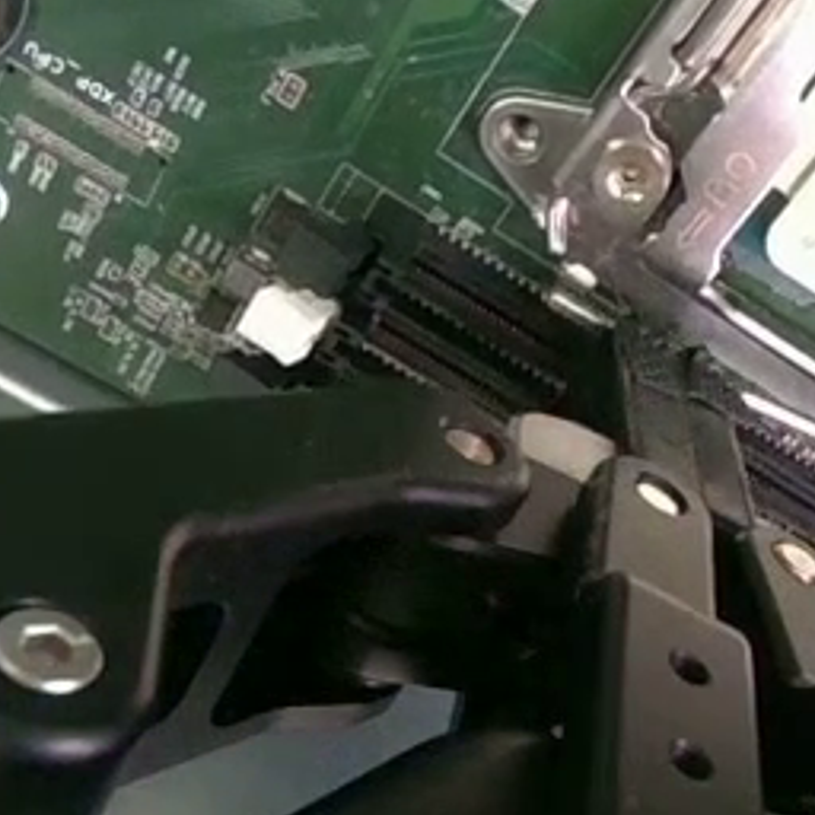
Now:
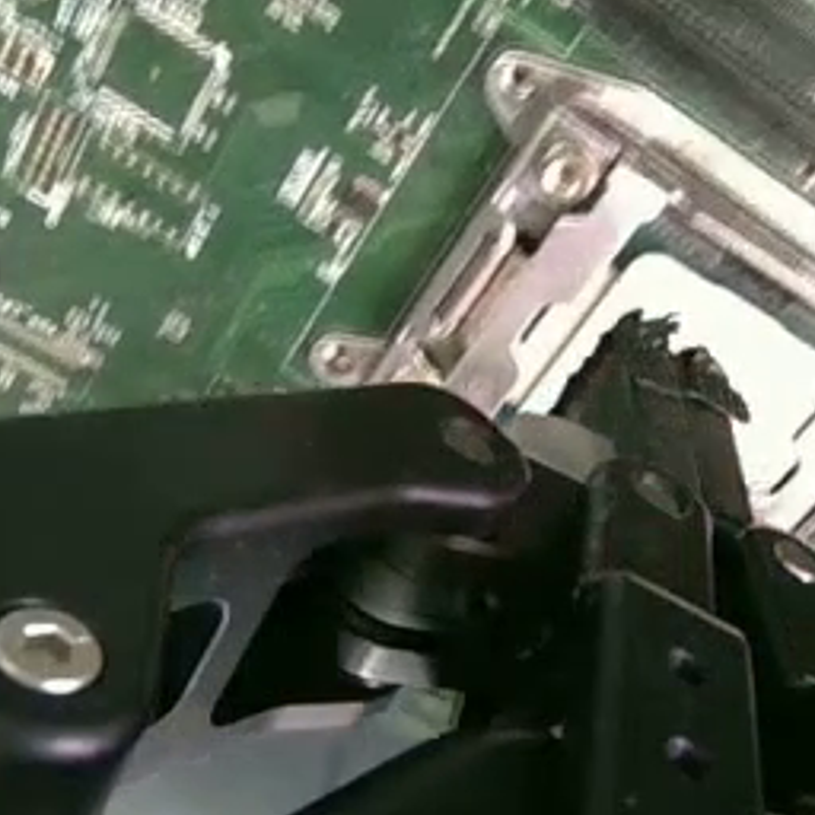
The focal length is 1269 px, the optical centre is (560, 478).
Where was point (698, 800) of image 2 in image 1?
on the gripper
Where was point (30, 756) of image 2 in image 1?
on the gripper
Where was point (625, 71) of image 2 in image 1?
out of view
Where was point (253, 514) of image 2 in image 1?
on the gripper
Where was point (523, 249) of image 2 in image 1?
out of view
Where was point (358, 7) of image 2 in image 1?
out of view
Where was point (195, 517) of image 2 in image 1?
on the gripper
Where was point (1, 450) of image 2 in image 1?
on the gripper
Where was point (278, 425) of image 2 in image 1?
on the gripper
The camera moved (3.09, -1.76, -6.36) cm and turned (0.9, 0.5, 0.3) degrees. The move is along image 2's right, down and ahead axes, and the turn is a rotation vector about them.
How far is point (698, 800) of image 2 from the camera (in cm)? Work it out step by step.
Match in image 1: it moves with the camera, so can't triangulate
Estimated depth ≈ 7.9 cm
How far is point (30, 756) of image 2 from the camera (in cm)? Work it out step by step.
Match in image 1: it moves with the camera, so can't triangulate
Estimated depth ≈ 6.5 cm
